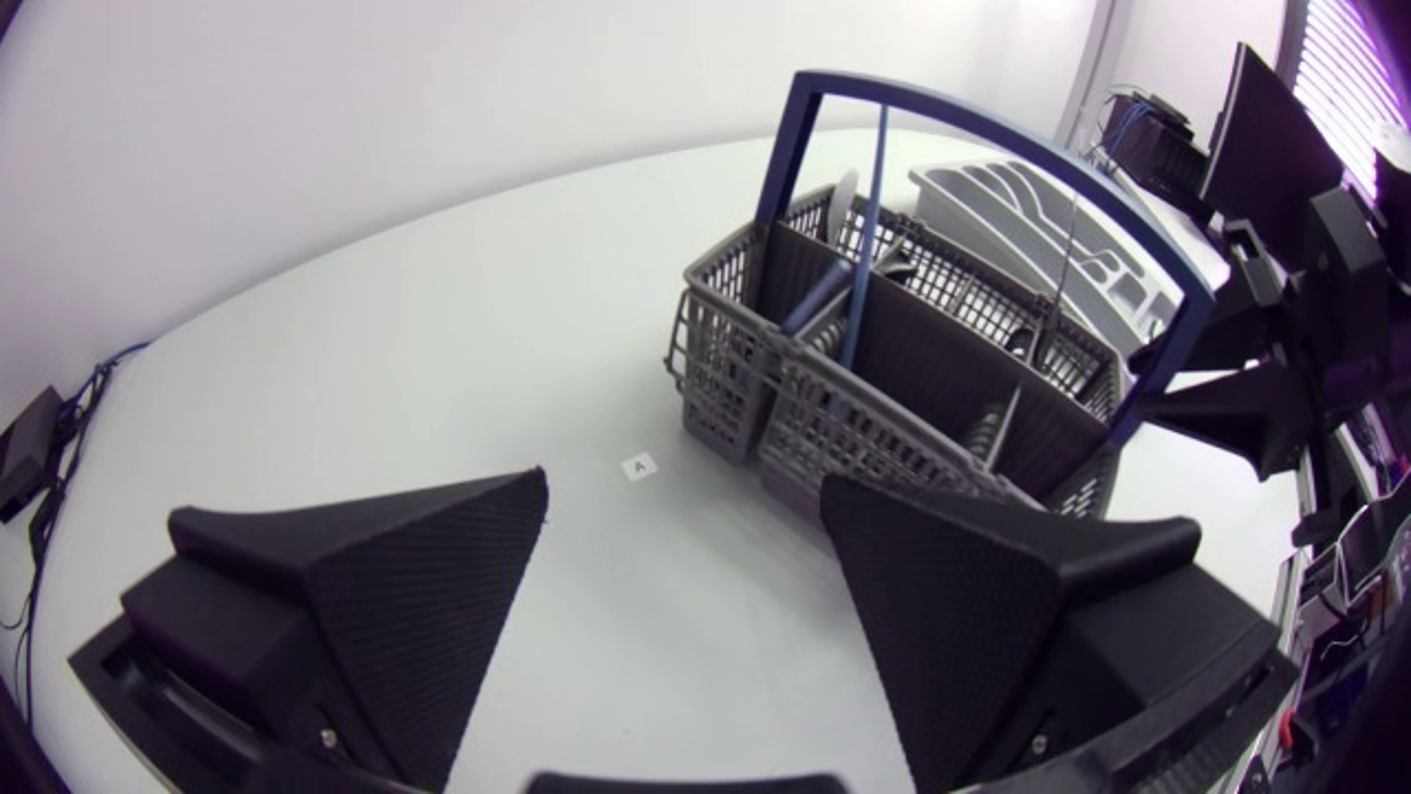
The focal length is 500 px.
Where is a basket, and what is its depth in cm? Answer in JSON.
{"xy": [752, 276], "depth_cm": 26.7}
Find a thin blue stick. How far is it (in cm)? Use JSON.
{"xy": [854, 316], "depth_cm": 23.6}
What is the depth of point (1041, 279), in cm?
37.7
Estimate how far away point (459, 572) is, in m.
0.074
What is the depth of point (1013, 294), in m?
0.248
